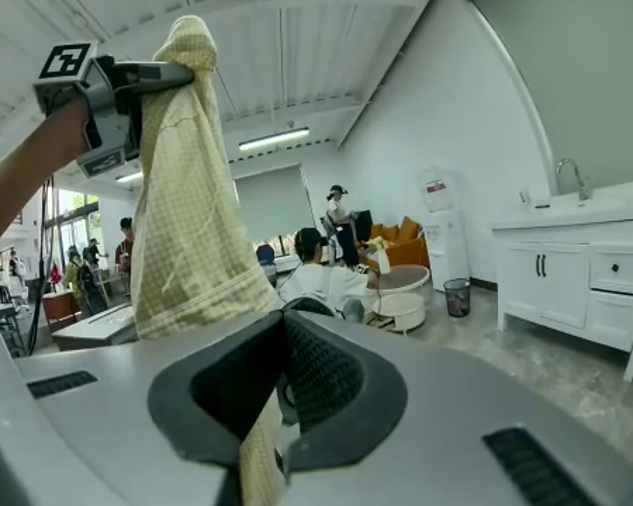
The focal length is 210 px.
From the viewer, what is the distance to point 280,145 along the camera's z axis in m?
3.900

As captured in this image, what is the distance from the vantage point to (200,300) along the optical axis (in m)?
0.166

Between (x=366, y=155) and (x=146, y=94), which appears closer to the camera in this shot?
(x=146, y=94)

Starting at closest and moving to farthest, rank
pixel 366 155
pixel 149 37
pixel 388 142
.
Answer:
pixel 149 37, pixel 388 142, pixel 366 155

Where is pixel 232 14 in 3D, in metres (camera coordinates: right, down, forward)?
(-0.540, -1.645, 0.839)

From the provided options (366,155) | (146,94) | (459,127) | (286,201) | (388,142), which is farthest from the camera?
(286,201)

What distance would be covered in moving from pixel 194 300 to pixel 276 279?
3791 mm

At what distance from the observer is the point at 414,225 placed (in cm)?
274.2

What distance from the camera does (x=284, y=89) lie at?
220.6 centimetres

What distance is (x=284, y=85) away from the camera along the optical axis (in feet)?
6.950

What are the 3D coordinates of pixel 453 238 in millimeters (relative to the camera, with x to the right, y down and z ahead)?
(1342, -101, 1952)

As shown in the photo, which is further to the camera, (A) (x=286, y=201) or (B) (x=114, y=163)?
(A) (x=286, y=201)

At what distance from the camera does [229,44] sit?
125.0cm

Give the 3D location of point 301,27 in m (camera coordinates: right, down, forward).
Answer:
(-0.063, -2.035, 1.282)

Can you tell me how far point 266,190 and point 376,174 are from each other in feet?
7.320

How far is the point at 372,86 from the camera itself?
90.73 inches

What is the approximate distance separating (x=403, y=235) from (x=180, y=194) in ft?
9.743

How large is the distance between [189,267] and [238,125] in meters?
3.153

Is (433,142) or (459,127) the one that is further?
(433,142)

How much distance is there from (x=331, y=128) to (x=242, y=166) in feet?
6.670

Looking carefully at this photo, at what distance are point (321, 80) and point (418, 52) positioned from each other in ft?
4.079

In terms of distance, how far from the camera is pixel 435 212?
1988 mm

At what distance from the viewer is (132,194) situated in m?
3.806
